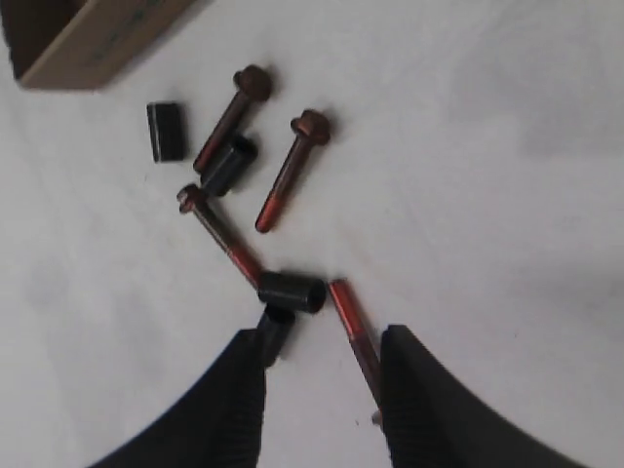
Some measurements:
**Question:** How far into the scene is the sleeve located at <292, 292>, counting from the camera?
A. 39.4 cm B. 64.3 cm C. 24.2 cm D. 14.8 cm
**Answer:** C. 24.2 cm

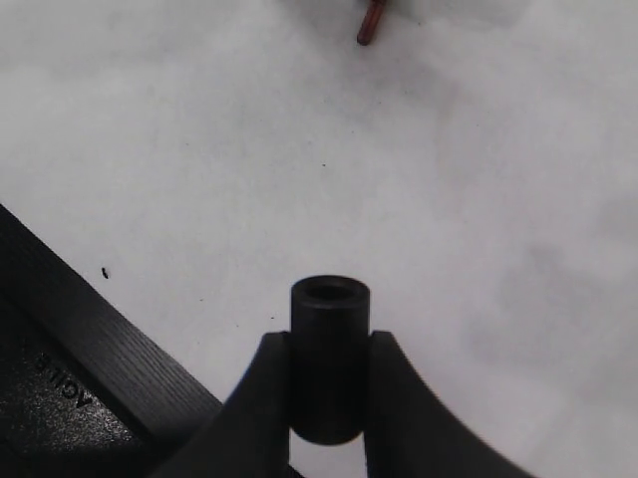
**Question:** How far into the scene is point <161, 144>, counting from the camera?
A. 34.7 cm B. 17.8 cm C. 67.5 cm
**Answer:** A. 34.7 cm

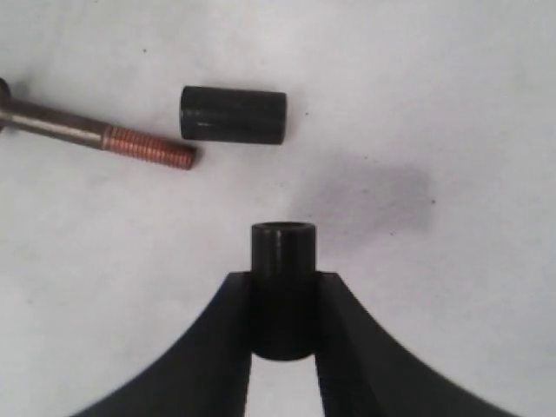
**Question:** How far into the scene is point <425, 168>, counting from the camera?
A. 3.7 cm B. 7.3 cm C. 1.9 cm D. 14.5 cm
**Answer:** D. 14.5 cm

